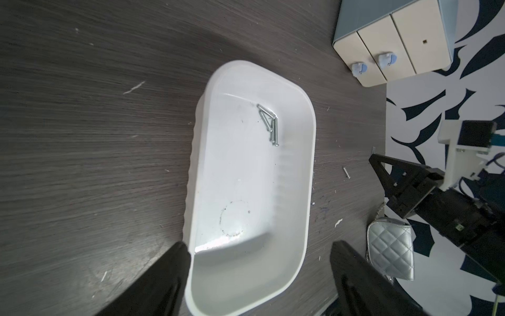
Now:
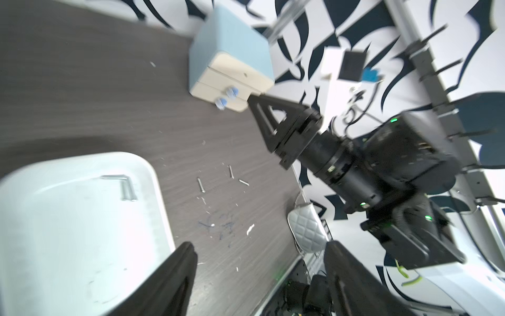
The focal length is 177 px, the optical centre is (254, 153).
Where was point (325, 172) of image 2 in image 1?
moved
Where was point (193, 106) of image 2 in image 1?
[329, 61]
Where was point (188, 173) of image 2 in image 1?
hidden
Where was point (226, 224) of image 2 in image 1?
[322, 208]
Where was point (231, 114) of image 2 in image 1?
[356, 86]
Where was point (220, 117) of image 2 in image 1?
[346, 84]
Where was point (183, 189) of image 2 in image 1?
hidden
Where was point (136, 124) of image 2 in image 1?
[283, 60]
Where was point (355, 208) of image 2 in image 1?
moved
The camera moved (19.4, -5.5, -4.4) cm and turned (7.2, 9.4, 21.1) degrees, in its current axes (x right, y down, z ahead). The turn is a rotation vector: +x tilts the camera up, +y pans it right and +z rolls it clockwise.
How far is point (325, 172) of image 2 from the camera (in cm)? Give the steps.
Match in image 1: it moved, so can't triangulate
Depth by eye ≈ 20.9 cm
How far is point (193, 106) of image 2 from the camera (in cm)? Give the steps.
Match in image 1: (329, 61)
Lens distortion: small, but non-square pixels can throw off triangulation
Depth by eye ≈ 47.1 cm
